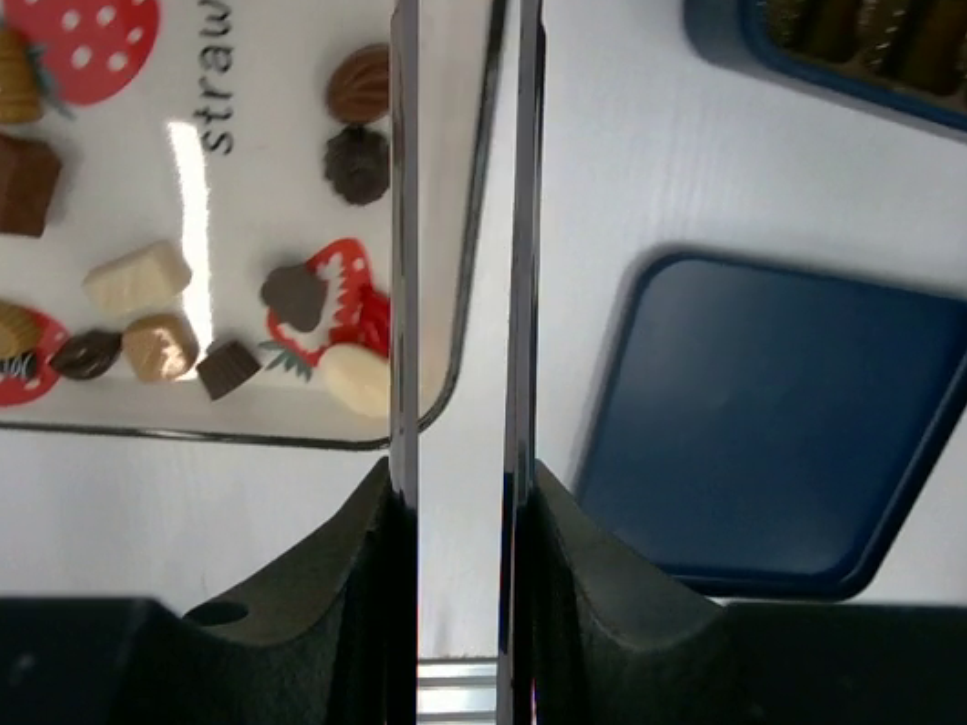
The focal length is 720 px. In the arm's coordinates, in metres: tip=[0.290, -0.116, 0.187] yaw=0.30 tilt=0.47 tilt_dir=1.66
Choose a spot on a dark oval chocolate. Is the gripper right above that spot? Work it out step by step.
Dark oval chocolate: at (92, 353)
Where the gripper would land: (421, 271)
Gap right in the image ≈ -0.139 m
Gap up in the image ≈ -0.029 m
Image right, in the arm's axes = (cos(yaw), sin(yaw)) = (cos(0.30), sin(0.30)) = (0.955, 0.296)
Image up, in the arm's axes = (-sin(yaw), cos(yaw)) = (-0.296, 0.955)
Move = gap right × image right + gap up × image up = -0.139 × (0.955, 0.296) + (-0.029) × (-0.296, 0.955) = (-0.124, -0.069) m
Goal = tip + move = (0.290, -0.116) + (-0.124, -0.069) = (0.166, -0.185) m
Distance to move = √((-0.124)² + (-0.069)²) = 0.142 m
Lined up (within 0.02 m)? 0.142 ≥ 0.02, so no
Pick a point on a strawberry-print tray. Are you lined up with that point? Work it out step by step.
Strawberry-print tray: at (185, 61)
Where the gripper would land: (421, 271)
Gap right in the image ≈ -0.086 m
Gap up in the image ≈ 0.082 m
Image right, in the arm's axes = (cos(yaw), sin(yaw)) = (cos(0.30), sin(0.30)) = (0.955, 0.296)
Image up, in the arm's axes = (-sin(yaw), cos(yaw)) = (-0.296, 0.955)
Move = gap right × image right + gap up × image up = -0.086 × (0.955, 0.296) + 0.082 × (-0.296, 0.955) = (-0.106, 0.053) m
Goal = tip + move = (0.290, -0.116) + (-0.106, 0.053) = (0.184, -0.063) m
Distance to move = √((-0.106)² + 0.053²) = 0.119 m
Lined up (within 0.02 m)? 0.119 ≥ 0.02, so no
